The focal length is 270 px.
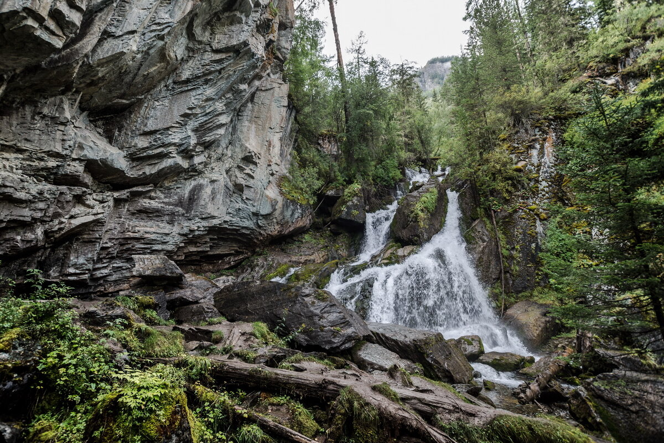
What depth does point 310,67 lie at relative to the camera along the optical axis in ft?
65.9

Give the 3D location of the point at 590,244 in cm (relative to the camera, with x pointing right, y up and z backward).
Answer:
(511, -45, -531)

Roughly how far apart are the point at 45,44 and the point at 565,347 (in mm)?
17837

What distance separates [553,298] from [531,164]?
822 cm

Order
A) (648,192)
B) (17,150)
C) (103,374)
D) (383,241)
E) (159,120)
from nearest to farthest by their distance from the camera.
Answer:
(103,374) < (648,192) < (17,150) < (159,120) < (383,241)

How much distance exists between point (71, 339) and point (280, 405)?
3.13 metres

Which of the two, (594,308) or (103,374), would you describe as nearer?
(103,374)

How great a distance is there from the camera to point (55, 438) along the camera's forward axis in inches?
97.0

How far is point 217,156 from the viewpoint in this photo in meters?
14.2

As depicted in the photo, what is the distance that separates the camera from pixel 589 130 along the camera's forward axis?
5.11m

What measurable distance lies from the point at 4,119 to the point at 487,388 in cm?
1600

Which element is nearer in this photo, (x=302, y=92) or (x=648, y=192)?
(x=648, y=192)

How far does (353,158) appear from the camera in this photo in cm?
2144

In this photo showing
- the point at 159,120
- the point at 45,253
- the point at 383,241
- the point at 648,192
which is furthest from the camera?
the point at 383,241

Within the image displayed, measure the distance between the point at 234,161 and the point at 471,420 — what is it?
14.6 m

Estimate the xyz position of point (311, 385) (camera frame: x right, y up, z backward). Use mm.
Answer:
(-349, -2746, -4508)

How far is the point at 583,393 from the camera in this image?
4953mm

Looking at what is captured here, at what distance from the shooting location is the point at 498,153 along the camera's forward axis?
15141 mm

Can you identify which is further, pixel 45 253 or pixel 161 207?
pixel 161 207

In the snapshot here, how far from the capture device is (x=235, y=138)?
15039mm

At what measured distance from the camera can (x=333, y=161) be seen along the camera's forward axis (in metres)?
21.9

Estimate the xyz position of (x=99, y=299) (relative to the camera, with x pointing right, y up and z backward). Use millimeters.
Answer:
(-9095, -3046, -10516)

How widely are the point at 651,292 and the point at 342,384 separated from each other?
536 centimetres
